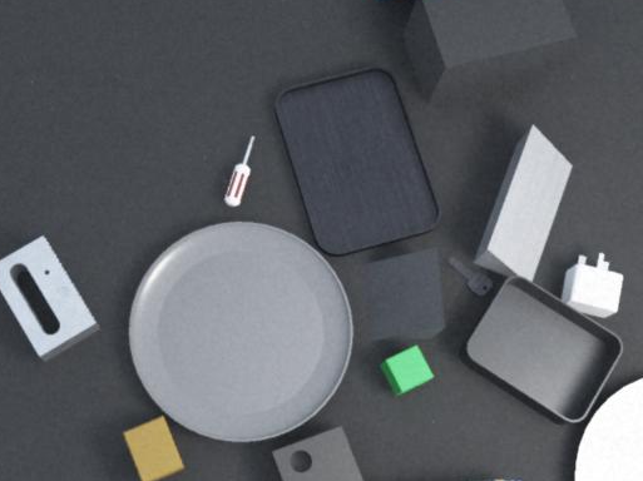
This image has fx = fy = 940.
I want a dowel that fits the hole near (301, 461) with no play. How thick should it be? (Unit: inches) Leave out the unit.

0.8

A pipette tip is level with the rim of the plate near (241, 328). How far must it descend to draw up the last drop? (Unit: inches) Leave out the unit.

0.5

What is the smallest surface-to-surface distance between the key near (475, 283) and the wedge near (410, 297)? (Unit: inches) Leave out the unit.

0.9

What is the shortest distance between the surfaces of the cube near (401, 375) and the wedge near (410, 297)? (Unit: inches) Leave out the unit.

0.4

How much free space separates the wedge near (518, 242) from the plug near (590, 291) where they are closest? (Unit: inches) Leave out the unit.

1.1

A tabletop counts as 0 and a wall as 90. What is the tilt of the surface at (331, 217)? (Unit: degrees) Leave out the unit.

0

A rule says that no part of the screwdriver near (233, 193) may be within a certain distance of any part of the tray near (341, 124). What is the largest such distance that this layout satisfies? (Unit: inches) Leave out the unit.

1.1

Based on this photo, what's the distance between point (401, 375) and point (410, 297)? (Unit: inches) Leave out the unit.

2.9

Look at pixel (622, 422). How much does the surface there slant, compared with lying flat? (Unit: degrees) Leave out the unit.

22

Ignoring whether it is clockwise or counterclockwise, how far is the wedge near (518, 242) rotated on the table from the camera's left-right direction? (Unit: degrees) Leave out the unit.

69

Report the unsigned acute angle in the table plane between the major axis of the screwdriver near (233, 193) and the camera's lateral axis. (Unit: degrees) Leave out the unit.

74

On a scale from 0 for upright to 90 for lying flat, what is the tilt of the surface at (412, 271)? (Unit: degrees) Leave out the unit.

48

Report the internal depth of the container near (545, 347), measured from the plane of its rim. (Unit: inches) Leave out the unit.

1.2

